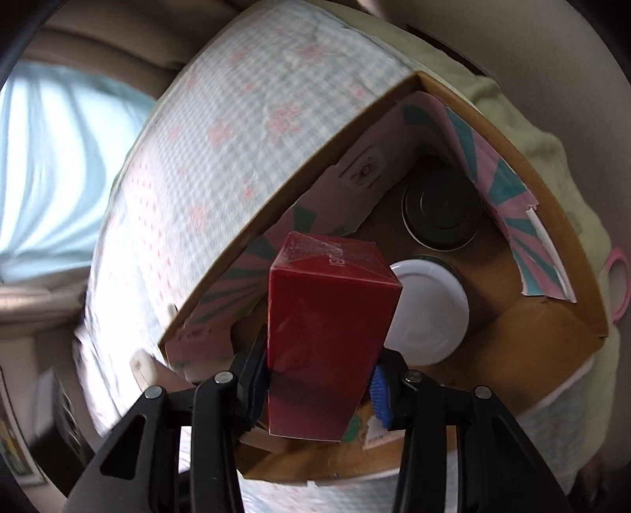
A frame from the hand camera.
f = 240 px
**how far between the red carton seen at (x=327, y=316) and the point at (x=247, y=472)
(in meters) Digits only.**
0.216

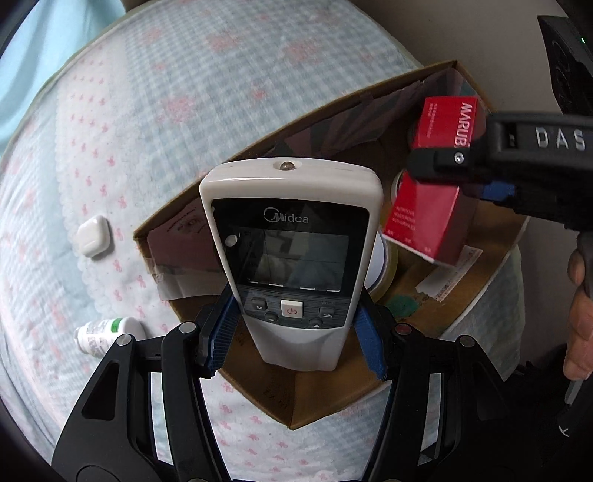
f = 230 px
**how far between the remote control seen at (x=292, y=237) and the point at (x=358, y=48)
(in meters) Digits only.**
0.385

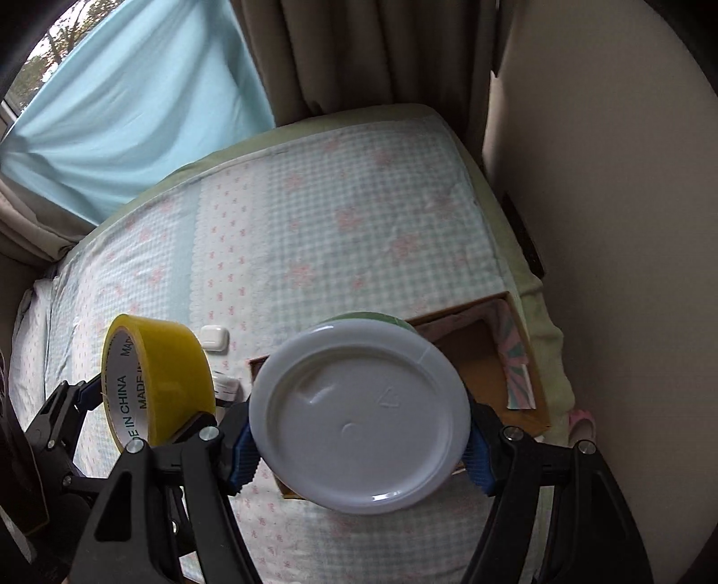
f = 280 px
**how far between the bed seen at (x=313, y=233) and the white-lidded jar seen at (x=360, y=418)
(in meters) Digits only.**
0.408

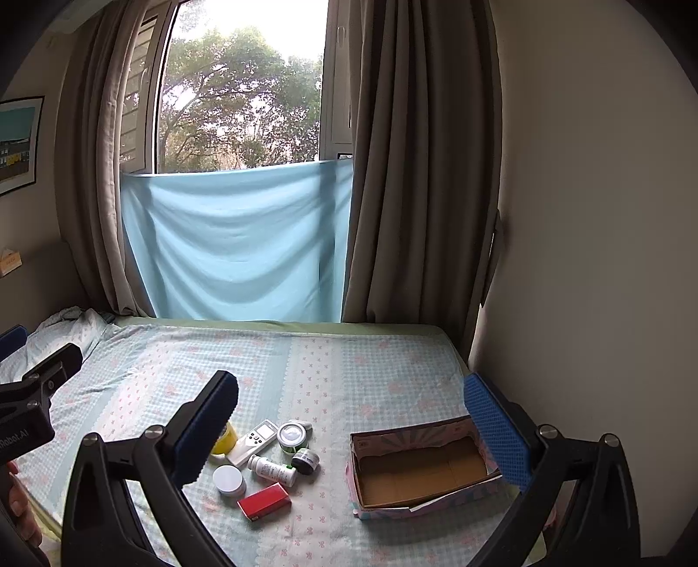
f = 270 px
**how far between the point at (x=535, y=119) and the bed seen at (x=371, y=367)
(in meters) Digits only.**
0.914

